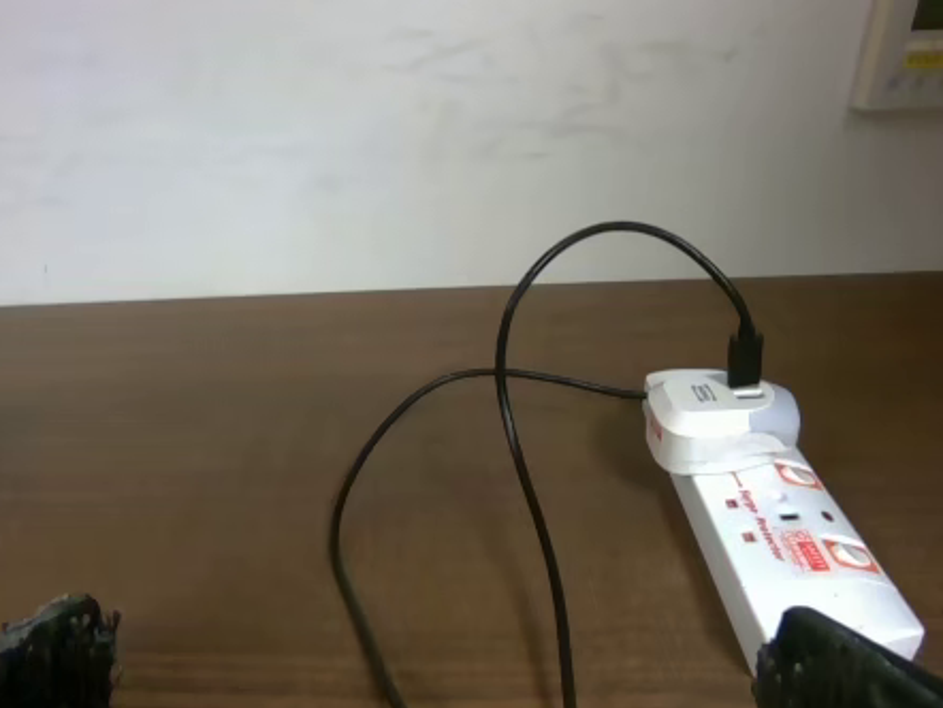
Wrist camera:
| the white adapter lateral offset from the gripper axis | right: 14.4 centimeters |
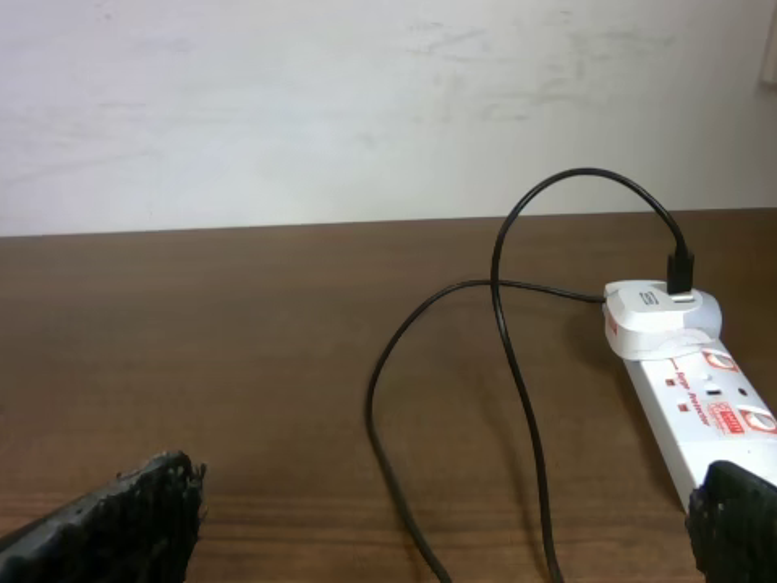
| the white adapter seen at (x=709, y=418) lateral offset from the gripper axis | right: 14.4 centimeters |
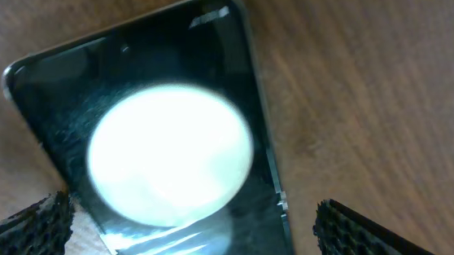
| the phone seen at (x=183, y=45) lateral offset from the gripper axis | left: 0.4 centimeters |
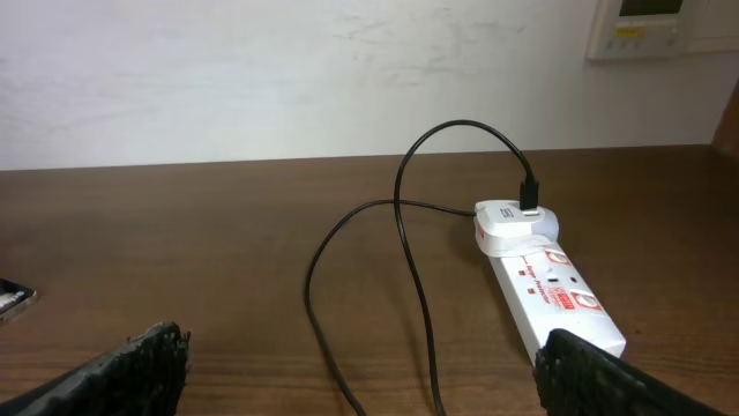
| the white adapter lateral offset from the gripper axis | right: 14.4 centimeters |
